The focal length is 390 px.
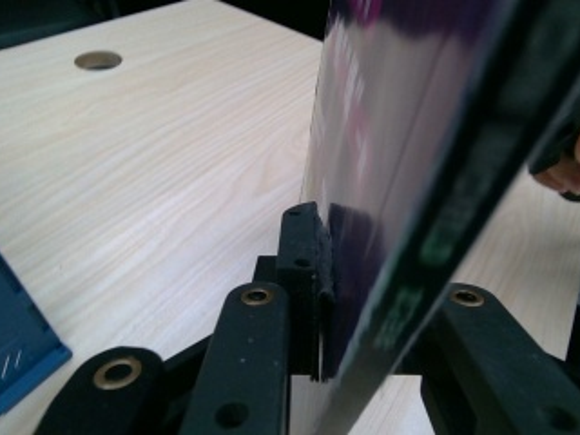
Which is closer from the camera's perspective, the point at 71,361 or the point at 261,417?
the point at 261,417

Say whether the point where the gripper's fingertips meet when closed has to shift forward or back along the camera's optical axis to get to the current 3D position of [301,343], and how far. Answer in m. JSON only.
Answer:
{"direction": "back", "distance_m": 0.032}

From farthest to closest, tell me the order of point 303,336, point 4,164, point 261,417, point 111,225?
point 4,164
point 111,225
point 303,336
point 261,417

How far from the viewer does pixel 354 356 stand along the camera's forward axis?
6.2 centimetres

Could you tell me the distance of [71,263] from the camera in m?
0.262

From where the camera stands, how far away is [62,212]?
29.1 cm

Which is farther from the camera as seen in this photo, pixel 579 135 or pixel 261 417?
pixel 579 135

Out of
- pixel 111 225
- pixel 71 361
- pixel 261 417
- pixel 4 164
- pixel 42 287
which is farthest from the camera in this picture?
pixel 4 164

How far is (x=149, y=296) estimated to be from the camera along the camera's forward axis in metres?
0.250

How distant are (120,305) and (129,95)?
0.818ft

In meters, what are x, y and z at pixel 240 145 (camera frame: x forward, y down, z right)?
(0.366, -0.066, -0.045)

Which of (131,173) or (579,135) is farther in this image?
(131,173)

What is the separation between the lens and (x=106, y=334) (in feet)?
0.755

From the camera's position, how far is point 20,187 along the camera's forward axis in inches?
12.01

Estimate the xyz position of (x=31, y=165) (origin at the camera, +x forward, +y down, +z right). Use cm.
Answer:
(32.2, -4.1, -20.6)

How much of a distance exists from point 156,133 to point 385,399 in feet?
0.959

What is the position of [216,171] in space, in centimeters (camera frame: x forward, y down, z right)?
(33.7, -3.9, -6.2)

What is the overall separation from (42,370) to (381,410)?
7.12 inches

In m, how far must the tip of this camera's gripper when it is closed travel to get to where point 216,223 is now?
0.196

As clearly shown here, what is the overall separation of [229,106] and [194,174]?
11.3 cm

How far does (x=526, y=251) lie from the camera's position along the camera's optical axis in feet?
0.999

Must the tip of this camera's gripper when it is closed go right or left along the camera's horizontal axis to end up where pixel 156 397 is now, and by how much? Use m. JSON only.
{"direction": "left", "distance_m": 0.034}

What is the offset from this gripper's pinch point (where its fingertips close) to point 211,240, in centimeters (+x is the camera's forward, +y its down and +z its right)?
(17.2, 0.9, -7.0)

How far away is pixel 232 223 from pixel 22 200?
155 mm

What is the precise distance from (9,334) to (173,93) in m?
0.294

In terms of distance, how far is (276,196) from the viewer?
32.3 centimetres

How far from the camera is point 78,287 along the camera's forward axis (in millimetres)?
250
